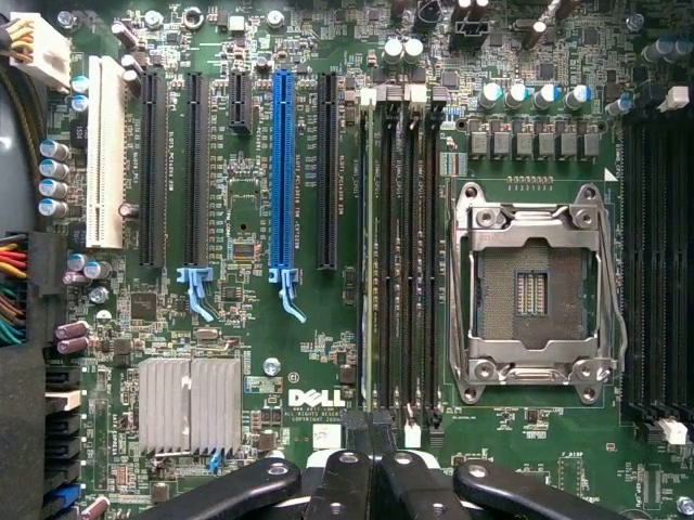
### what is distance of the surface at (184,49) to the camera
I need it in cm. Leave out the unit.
20.3

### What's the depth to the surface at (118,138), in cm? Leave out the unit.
19.7

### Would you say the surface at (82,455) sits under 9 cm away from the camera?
no

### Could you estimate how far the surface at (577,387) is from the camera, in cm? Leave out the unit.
19.7

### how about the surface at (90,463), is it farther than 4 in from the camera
yes

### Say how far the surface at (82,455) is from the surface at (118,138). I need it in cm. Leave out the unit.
15.1

